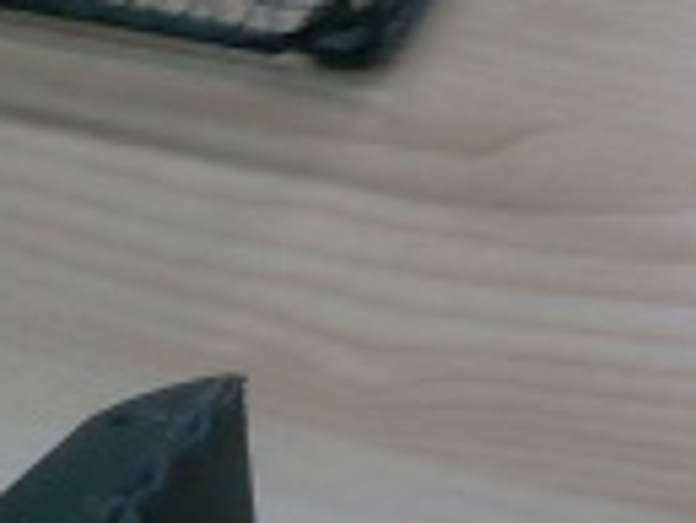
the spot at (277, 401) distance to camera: 0.199 m.
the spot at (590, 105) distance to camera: 0.246 m.
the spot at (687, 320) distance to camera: 0.200 m.
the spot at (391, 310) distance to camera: 0.211 m.
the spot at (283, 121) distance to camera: 0.252 m.
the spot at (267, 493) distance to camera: 0.186 m.
